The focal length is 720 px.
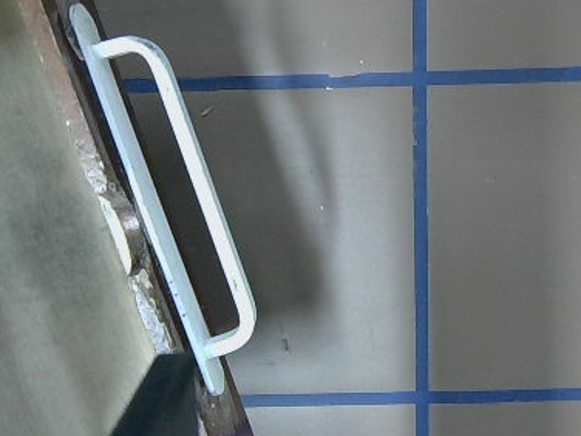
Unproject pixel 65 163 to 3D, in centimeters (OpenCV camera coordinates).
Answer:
(-14.0, -3.5, 46.9)

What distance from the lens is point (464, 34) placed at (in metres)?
0.481

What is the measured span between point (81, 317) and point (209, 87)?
0.175 metres

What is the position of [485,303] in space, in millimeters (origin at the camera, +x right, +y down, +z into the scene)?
(142, 63, 518)

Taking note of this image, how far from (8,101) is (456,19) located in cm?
29.3

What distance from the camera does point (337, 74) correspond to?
49.6 cm

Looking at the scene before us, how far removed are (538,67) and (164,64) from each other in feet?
0.837

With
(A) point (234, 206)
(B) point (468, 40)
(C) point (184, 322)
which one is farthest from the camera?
(A) point (234, 206)

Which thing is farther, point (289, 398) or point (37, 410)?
point (289, 398)

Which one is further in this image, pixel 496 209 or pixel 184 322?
pixel 496 209

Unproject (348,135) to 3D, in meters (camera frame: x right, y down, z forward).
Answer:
(0.041, -0.058, 0.503)

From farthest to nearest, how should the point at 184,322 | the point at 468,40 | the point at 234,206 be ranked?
the point at 234,206 → the point at 468,40 → the point at 184,322

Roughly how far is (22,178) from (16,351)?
116mm

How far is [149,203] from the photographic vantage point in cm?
37.5

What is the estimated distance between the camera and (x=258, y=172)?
0.515 m

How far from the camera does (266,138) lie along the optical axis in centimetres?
51.0

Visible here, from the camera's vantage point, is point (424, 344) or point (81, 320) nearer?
point (81, 320)

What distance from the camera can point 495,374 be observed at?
52.9cm

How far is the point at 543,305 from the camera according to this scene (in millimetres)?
514

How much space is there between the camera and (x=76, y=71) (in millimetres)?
350

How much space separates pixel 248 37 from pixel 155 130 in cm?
9.2

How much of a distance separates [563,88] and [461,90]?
0.070 metres

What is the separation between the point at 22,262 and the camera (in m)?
0.485
